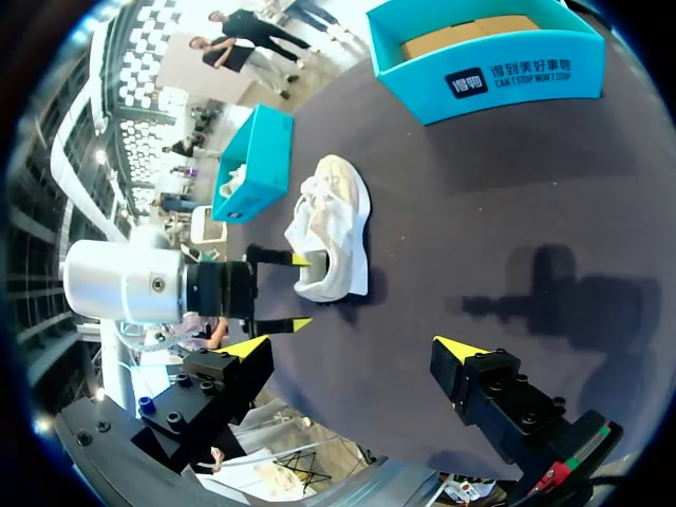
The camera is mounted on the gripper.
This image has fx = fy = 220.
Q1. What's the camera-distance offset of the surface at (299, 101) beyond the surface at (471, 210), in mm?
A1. 1880 millimeters behind.

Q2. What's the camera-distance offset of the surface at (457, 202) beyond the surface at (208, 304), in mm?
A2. 68 millimeters behind.

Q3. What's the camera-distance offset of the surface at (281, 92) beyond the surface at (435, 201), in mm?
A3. 2071 millimeters behind.

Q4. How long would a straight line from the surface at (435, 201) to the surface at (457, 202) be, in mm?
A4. They're about 36 millimeters apart.

